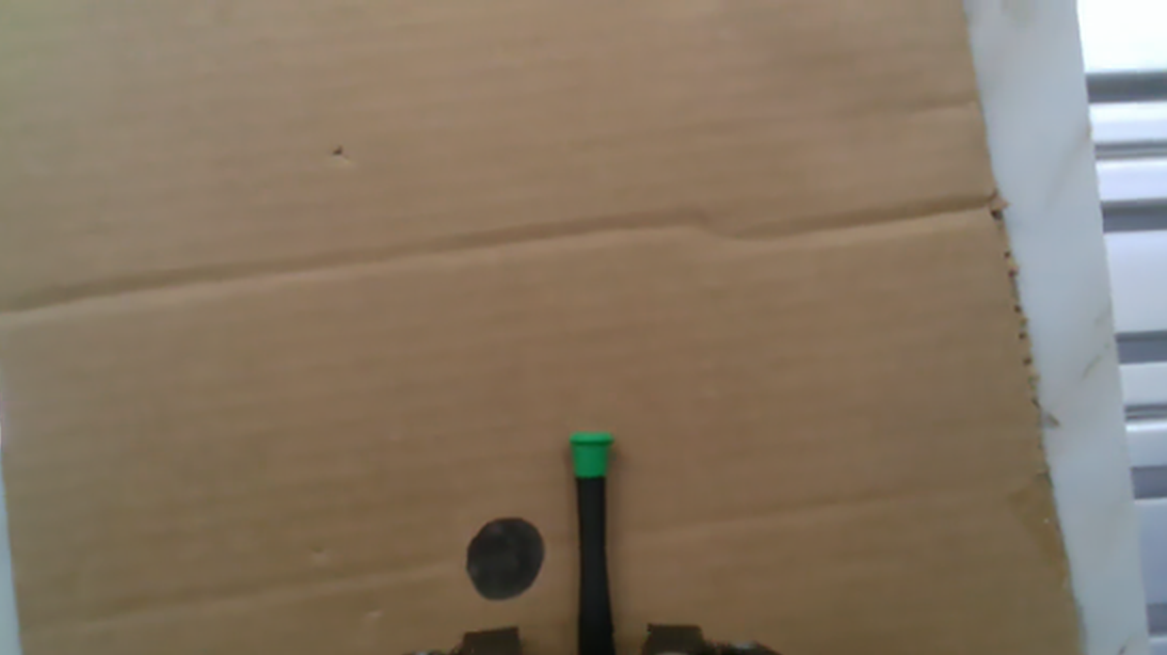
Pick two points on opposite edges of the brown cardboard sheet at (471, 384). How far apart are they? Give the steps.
Real span ≈ 28.9 cm
Opposite edges: (1, 384), (1029, 384)
Apparent span = 1029 - 1 = 1028 px
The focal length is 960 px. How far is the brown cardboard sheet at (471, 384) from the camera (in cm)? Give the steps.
Depth = focal length · real span / apparent span = 960 · 28.9 / 1028 = 27.0 cm
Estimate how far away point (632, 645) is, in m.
0.27
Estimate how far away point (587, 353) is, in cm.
27.3
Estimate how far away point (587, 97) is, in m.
0.28
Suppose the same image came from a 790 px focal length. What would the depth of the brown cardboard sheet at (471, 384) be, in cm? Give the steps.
Depth = focal length · real span / apparent span = 790 · 28.9 / 1028 = 22.2 cm
